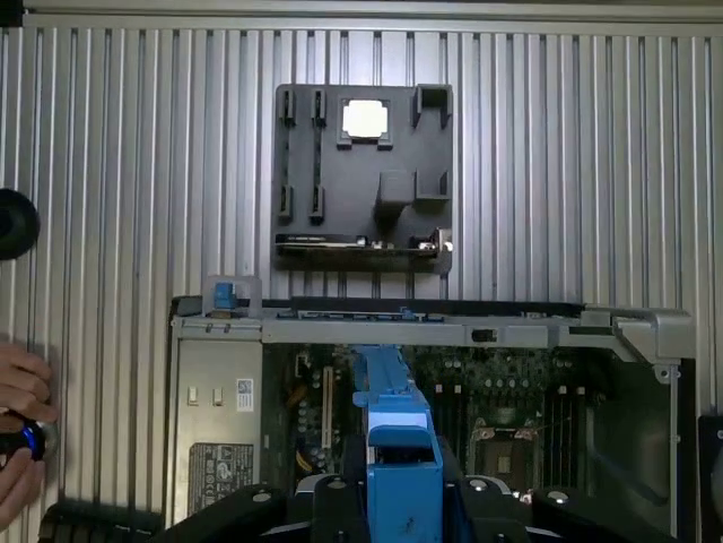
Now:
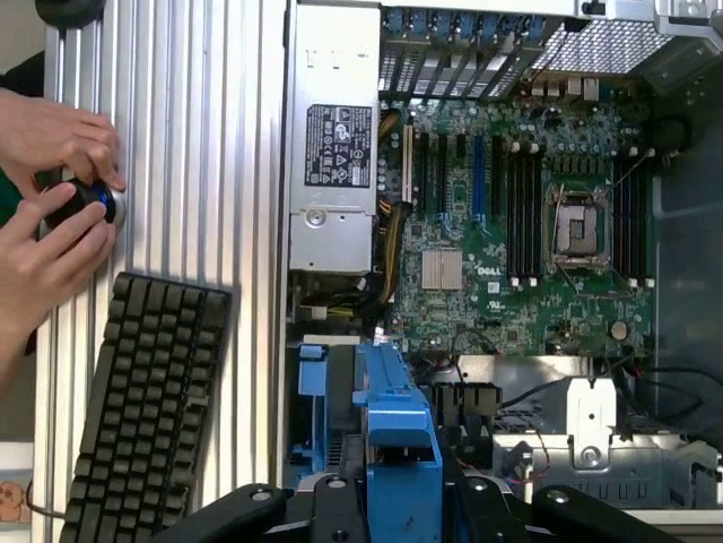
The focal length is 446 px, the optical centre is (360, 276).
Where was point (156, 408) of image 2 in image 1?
out of view
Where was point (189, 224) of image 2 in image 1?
[119, 452]
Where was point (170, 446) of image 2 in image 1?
out of view
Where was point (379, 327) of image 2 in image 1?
out of view
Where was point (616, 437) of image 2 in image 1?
out of view
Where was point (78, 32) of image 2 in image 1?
[13, 262]
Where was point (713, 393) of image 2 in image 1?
out of view
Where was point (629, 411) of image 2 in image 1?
out of view
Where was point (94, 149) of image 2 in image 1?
[18, 402]
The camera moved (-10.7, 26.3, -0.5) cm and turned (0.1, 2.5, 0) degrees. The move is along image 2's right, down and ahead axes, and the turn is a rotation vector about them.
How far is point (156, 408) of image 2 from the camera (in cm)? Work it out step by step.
In image 1: out of view, so can't triangulate
Depth by eye ≈ 45.9 cm
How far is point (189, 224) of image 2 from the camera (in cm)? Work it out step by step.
In image 1: (119, 452)
Lens distortion: small
With the camera's turn undone = (119, 452) rotated by (-0.1, -2.5, 0) degrees = (93, 457)
Parallax in y = 457 - 224 = 233 px
Pixels from centre = 457 - 276 = 181 px
Depth = (focal length × move down - pixels from centre × move ahead) / parallax = (446 × 26.3 - 181 × (-0.5)) / 233 = (11729.8 - (-90.5)) / 233 = 11820.3 / 233 = 50.7 cm
